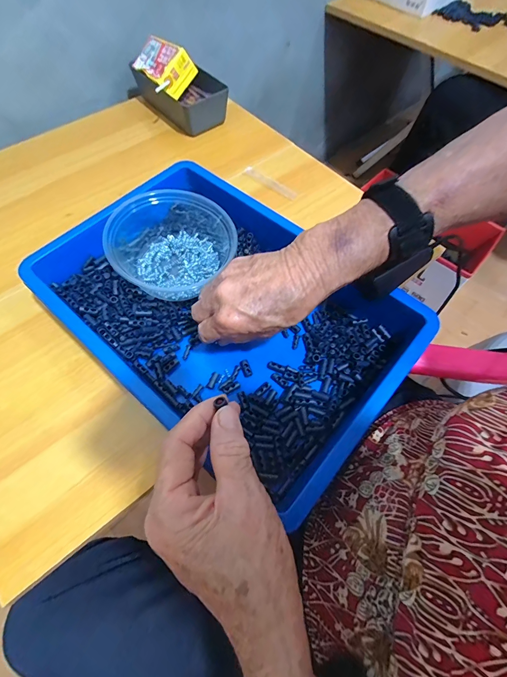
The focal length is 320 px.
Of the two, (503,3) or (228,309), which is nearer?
(228,309)

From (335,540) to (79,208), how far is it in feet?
1.717

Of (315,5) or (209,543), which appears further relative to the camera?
(315,5)

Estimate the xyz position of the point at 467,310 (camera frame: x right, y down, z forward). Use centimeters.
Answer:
(63.3, -8.2, 93.7)

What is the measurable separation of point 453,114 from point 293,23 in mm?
445

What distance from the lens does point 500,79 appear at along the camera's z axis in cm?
64.4

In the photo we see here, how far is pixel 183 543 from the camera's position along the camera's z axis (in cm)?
15.7

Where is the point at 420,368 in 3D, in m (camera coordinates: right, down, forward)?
(0.190, 0.035, 0.362)

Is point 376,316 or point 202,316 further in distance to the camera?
point 376,316

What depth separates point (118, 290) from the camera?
0.367 m

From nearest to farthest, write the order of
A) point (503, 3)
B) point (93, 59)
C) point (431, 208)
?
1. point (431, 208)
2. point (93, 59)
3. point (503, 3)

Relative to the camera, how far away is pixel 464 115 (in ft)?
2.518

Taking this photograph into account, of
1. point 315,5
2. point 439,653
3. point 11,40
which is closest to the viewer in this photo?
point 439,653

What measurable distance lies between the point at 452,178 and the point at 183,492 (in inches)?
10.73

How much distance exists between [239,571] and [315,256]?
0.699ft

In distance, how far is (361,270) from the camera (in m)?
0.256

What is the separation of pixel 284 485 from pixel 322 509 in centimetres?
4.6

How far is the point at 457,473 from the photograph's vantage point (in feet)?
0.737

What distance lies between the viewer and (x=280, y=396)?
0.328 metres

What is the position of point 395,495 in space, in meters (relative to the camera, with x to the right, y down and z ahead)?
(0.116, 0.128, 0.259)

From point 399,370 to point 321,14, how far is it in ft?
3.226

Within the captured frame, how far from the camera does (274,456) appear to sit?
0.295 m

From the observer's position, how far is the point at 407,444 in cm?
29.5
